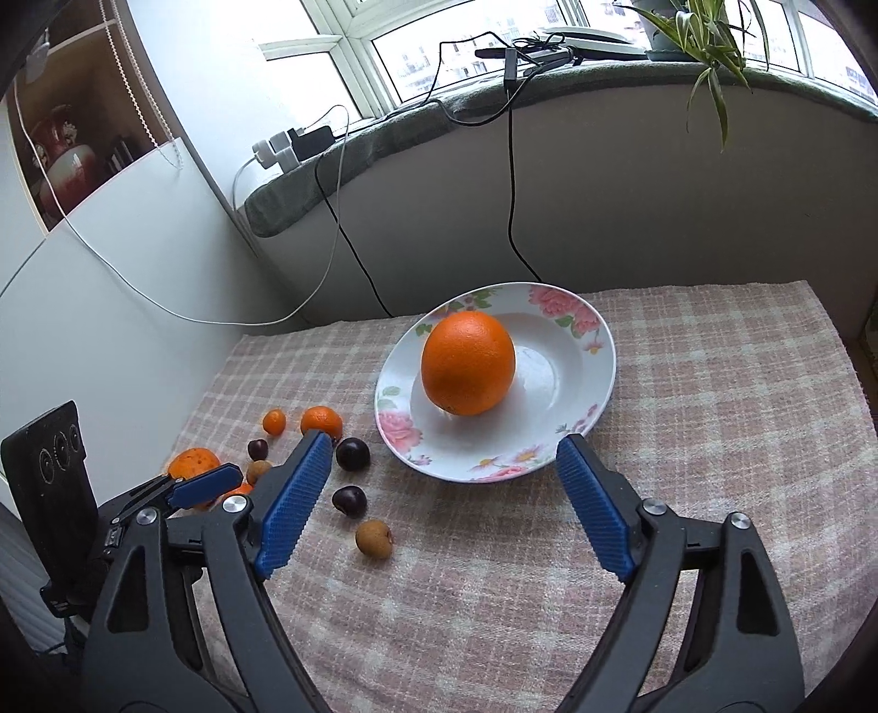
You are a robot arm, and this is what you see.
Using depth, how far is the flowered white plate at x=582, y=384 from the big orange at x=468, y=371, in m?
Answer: 0.078
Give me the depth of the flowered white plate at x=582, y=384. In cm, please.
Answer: 20.9
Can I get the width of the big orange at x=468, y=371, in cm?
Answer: 6.2
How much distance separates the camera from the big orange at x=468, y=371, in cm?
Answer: 20.2
